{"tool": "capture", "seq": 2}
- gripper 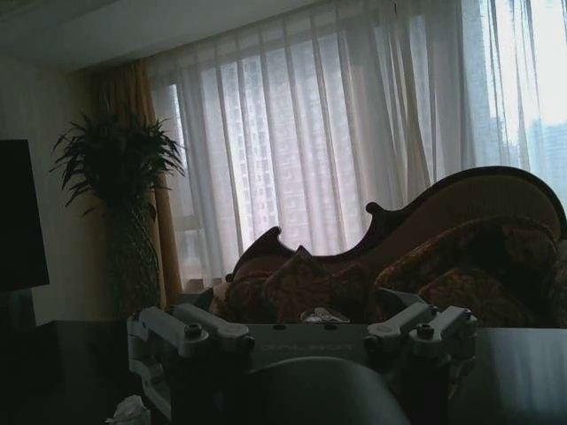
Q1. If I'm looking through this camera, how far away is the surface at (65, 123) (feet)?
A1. 8.7 feet

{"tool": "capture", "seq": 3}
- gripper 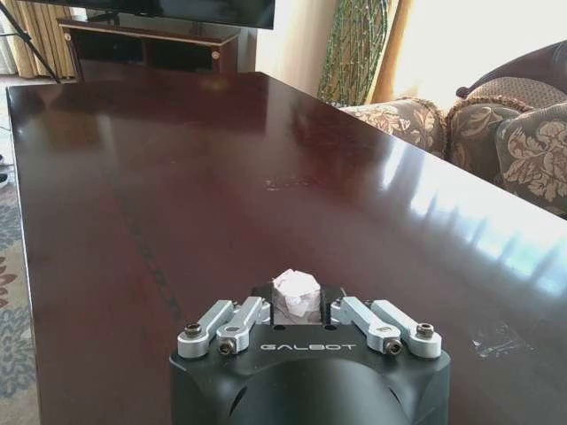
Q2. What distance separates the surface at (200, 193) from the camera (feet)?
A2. 1.1 feet

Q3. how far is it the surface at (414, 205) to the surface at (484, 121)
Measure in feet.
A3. 3.7 feet

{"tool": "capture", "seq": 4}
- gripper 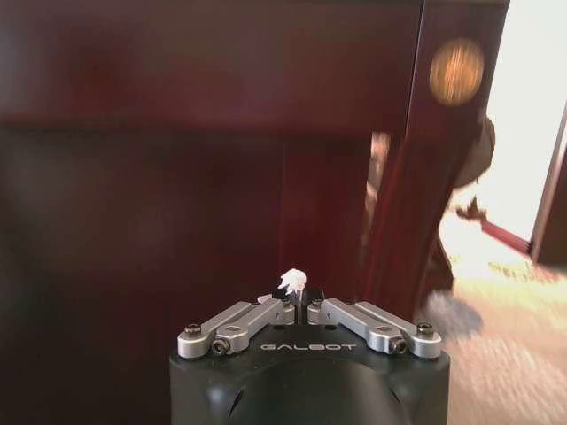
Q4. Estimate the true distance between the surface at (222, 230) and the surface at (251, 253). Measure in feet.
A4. 0.2 feet

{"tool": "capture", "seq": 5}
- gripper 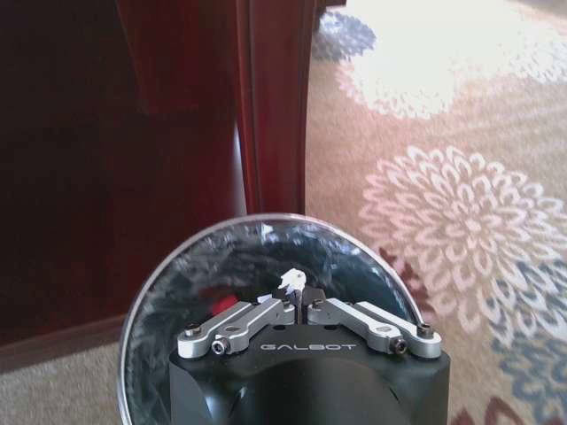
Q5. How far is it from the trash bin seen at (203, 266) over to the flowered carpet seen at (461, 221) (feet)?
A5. 1.9 feet

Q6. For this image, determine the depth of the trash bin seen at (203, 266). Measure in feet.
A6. 1.0 feet

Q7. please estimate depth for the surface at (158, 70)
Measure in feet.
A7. 2.1 feet

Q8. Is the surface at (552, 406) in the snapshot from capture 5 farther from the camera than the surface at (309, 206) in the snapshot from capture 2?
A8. no

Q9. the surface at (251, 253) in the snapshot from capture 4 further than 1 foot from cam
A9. yes

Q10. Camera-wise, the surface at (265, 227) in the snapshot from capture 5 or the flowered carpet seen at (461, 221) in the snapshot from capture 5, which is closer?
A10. the surface at (265, 227) in the snapshot from capture 5

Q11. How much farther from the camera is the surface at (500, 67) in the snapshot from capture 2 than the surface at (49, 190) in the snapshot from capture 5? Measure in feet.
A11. 4.8 feet

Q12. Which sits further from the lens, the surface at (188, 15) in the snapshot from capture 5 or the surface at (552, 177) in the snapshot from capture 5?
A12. the surface at (552, 177) in the snapshot from capture 5

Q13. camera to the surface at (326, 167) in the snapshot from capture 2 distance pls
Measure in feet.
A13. 8.0 feet

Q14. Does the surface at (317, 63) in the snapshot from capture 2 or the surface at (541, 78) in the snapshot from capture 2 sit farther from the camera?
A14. the surface at (317, 63) in the snapshot from capture 2

